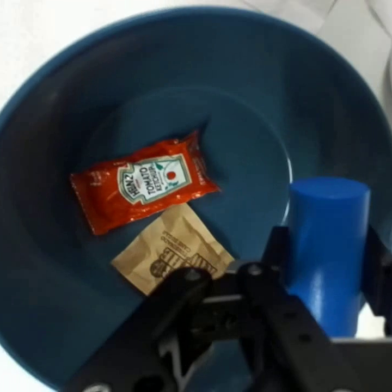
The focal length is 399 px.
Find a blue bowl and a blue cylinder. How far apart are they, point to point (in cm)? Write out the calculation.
Blue bowl: at (202, 49), depth ≈ 17.3 cm
Blue cylinder: at (329, 233), depth ≈ 14.7 cm
Difference in the image plane ≈ 9.2 cm
Depth difference = 17.3 - 14.7 = 2.6 cm
Distance = √(difference in the image plane² + depth difference²) = √(9.2² + 2.6²) = 9.6 cm
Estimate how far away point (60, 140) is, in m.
0.180
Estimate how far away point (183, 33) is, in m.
0.163
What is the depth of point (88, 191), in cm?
19.4
